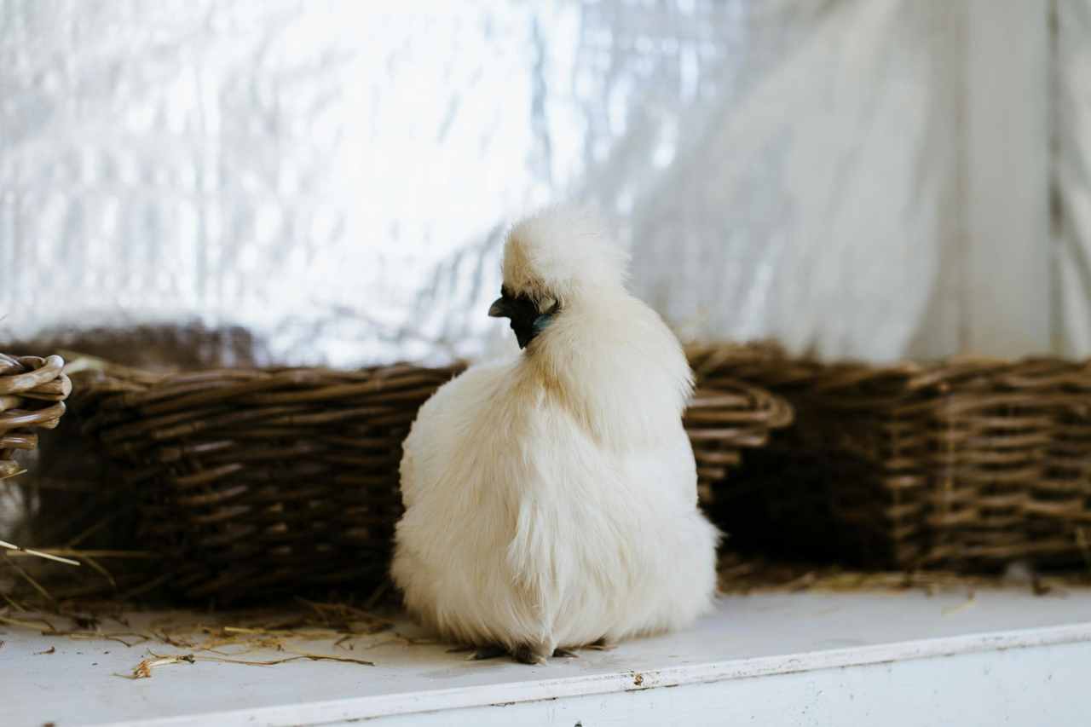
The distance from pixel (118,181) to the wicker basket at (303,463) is 0.37 m.
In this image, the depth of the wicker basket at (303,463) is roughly 1.07 m.
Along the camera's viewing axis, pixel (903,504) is 1.20 m out.
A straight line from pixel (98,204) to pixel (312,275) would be 0.19 m long.
